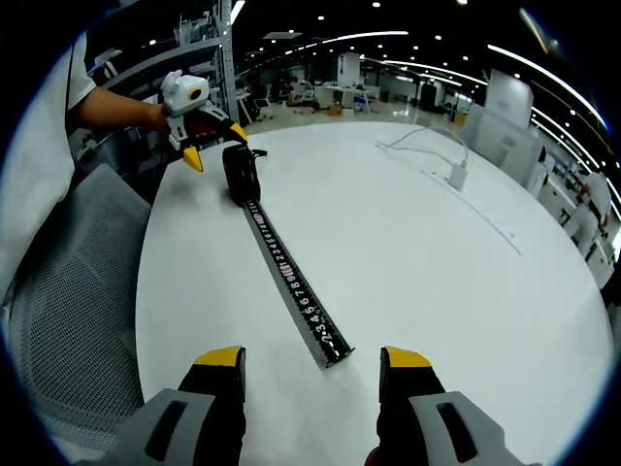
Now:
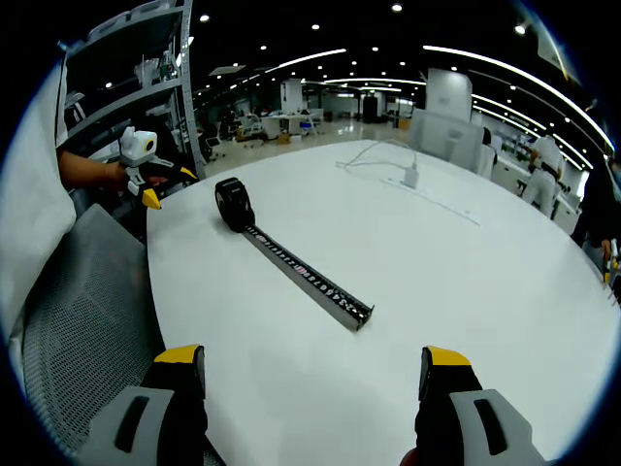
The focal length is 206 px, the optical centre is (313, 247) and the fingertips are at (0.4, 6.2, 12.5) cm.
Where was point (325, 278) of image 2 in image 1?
[311, 289]
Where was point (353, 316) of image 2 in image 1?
[325, 353]
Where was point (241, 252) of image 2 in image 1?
[236, 232]
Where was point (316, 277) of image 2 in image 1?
[301, 284]
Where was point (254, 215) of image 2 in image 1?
[260, 188]
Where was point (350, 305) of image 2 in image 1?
[328, 335]
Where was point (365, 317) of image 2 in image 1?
[340, 357]
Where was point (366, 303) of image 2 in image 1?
[347, 341]
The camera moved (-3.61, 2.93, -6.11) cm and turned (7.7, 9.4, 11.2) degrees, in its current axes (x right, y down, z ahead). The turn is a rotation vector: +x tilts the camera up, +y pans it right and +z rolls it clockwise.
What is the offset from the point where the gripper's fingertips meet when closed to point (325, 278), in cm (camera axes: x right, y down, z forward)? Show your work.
Match in image 1: (311, 289)
Lens distortion: small
Corrected for the turn = (311, 289) rotated by (-7.7, -9.4, -11.2) degrees = (288, 322)
Disparity in y = 322 - 278 = 44 px
Pixels from centre = 322 - 247 = 75 px
Depth = (focal length · move down - pixels from centre · move ahead) / disparity = (206 · 2.93 - 75 · (-6.11)) / 44 = (603.58 - (-458.25)) / 44 = 1061.83 / 44 = 24.1 cm
Right of the camera = (x - centre x) · depth / focal length = (325 - 313) · 24.1 / 206 = 1.4 cm
Down from the camera = (y - centre y) · depth / focal length = (278 - 247) · 24.1 / 206 = 3.6 cm
Offset = (right, down, depth) - fingertips = (1.4, 3.6, 24.1) - (0.4, 6.2, 12.5) = (1.0, -2.6, 11.6) cm
Would the fingertips close on that exact spot? no
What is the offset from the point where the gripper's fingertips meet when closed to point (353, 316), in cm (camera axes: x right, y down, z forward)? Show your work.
Match in image 1: (325, 353)
Lens distortion: small
Corrected for the turn = (325, 353) rotated by (-7.7, -9.4, -11.2) degrees = (316, 389)
Disparity in y = 389 - 316 = 73 px
Pixels from centre = 389 - 247 = 142 px
Depth = (focal length · move down - pixels from centre · move ahead) / disparity = (206 · 2.93 - 142 · (-6.11)) / 73 = (603.58 - (-867.62)) / 73 = 1471.2 / 73 = 20.2 cm
Right of the camera ≈ 4.2 cm
Down from the camera ≈ 7.2 cm
Offset = (right, down, depth) - fingertips = (4.2, 7.2, 20.2) - (0.4, 6.2, 12.5) = (3.8, 1.0, 7.7) cm
Would the fingertips close on that exact spot? no
